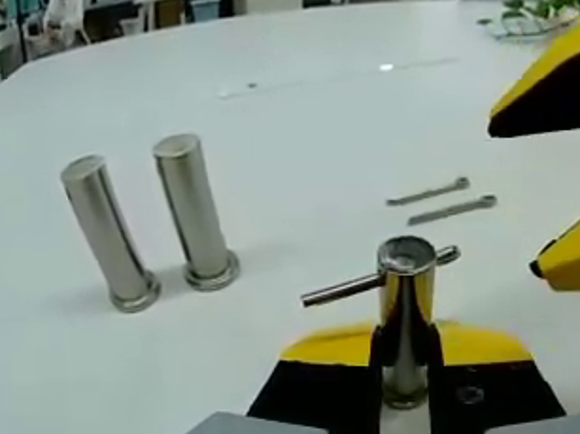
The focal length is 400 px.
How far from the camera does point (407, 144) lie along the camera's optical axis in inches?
10.38

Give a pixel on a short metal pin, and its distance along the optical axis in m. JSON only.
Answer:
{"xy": [407, 299], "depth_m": 0.093}

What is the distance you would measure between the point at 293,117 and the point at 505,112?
0.779ft

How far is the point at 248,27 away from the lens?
0.737m

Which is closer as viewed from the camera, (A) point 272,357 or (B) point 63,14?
(A) point 272,357

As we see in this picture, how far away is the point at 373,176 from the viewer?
0.235 metres

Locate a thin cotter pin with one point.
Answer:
[342,287]

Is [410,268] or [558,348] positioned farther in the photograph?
[558,348]

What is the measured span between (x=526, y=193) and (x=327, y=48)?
0.399 meters

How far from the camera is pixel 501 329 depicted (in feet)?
0.438

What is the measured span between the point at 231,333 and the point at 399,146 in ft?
0.573

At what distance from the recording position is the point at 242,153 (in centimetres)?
27.6

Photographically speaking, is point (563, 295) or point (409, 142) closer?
point (563, 295)

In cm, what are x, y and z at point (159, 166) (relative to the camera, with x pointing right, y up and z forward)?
(-5.0, 1.7, 14.6)

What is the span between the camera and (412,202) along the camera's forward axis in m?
0.208

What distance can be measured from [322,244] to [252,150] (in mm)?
114

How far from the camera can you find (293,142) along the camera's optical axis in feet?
0.928

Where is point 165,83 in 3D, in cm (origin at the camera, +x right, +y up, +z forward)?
(-15.6, 14.9, 44.7)

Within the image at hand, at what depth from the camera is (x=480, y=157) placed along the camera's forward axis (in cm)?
23.8
